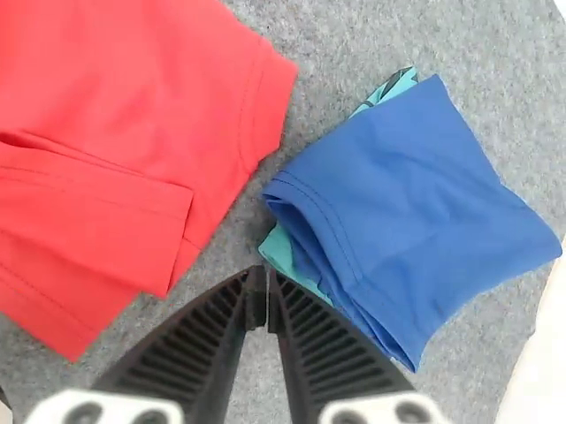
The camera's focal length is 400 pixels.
Identify whichever of the blue shirt at pixel (416, 222) and the point at (473, 409) lies farther from the camera. Answer: the point at (473, 409)
I'd like the distance from the camera to the teal garment at pixel (389, 89). Report lengths in centimetres. Roughly is fine. Answer: approximately 29 centimetres
For this photo, is the point at (24, 81) or the point at (332, 56) closer to the camera? Answer: the point at (24, 81)
Camera-to-point at (179, 399) range? Report lengths in centimetres. Roughly is fine. Answer: approximately 8 centimetres
Compute the depth of the point at (513, 112) in camera coordinates. Report lengths in centimetres. Roughly is fine. Answer: approximately 40 centimetres
